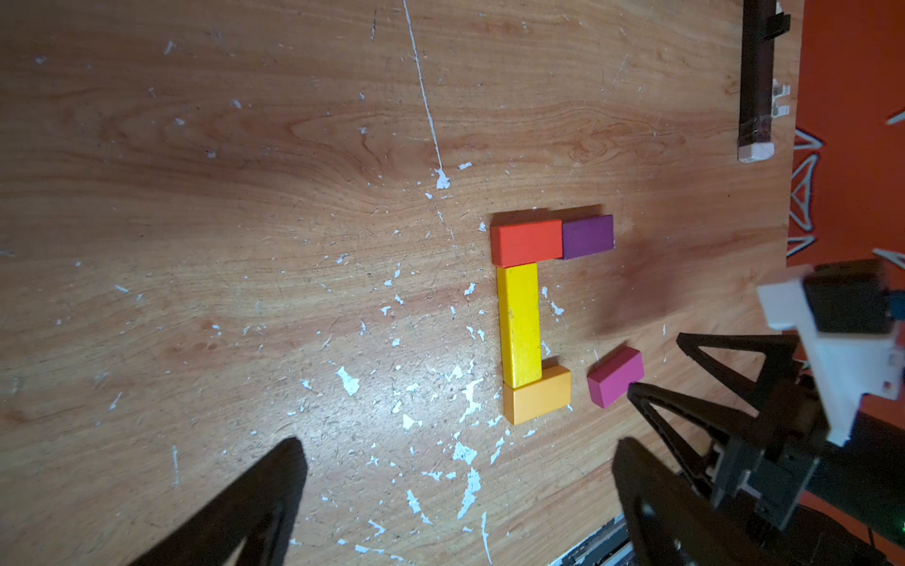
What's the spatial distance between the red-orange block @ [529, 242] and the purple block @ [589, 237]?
Straight line: 63 mm.

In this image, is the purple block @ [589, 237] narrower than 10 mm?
No.

